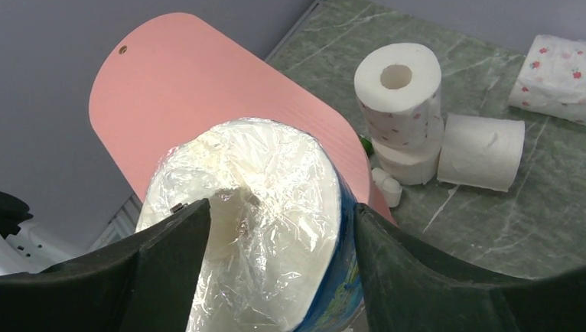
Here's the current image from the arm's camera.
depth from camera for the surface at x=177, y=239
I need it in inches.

about 4.3 inches

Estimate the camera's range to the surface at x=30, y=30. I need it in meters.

about 0.499 meters

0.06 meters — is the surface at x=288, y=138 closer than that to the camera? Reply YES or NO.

NO

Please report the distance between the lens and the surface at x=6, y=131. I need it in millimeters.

about 549 millimeters

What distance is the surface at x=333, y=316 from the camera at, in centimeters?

about 16.4 centimeters

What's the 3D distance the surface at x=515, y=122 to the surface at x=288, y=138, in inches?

about 18.1 inches

